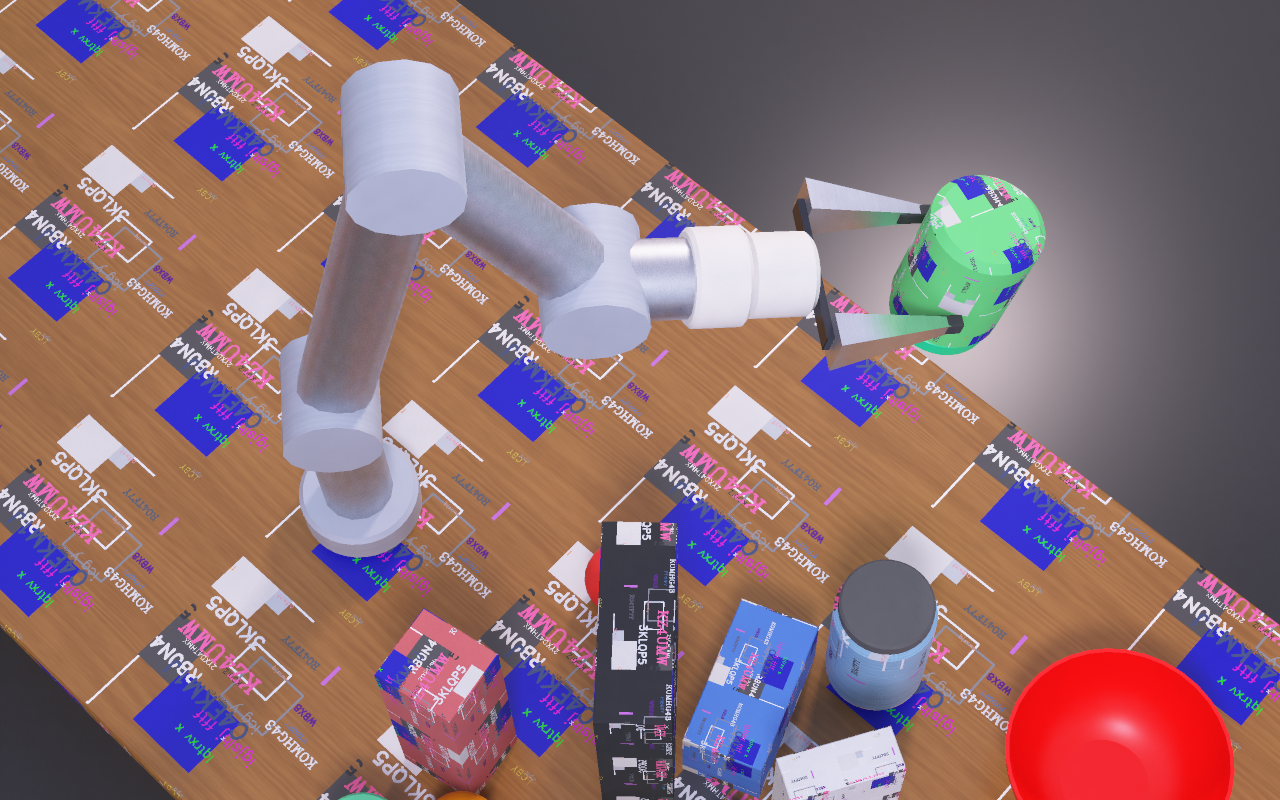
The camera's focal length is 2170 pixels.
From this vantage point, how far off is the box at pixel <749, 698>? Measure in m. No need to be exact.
1.7
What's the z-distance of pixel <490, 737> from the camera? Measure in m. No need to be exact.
1.7
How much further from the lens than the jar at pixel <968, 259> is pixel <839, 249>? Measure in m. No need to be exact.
1.2
